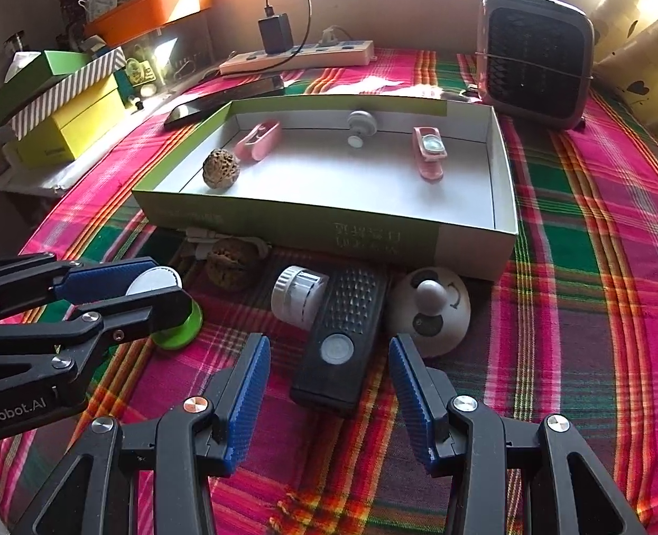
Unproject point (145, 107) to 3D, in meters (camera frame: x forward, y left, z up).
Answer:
(0.468, 0.332, 0.287)

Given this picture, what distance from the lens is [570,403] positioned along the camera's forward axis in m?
0.108

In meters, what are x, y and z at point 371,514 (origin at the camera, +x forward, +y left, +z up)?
(0.097, -0.016, -0.094)

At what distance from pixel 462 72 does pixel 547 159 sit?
0.759 feet

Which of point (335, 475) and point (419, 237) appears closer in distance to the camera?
point (335, 475)

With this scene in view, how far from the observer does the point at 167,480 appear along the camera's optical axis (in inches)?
1.97

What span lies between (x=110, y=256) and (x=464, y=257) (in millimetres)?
245

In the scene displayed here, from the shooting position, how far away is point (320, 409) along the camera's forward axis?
0.117m

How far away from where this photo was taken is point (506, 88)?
9.47 inches

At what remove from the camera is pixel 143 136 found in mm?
356

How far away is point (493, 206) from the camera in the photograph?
18.5cm

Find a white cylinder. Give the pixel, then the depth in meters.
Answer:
(298, 294), 0.139 meters

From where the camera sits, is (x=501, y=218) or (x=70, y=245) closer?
(x=501, y=218)

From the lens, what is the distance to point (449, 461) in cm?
6.4

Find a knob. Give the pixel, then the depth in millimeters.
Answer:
(428, 310), 129 millimeters

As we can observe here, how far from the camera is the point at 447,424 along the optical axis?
2.82 inches

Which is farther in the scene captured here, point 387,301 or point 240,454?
point 387,301

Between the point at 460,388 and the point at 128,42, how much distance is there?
2.458ft

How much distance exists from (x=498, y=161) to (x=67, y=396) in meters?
0.241
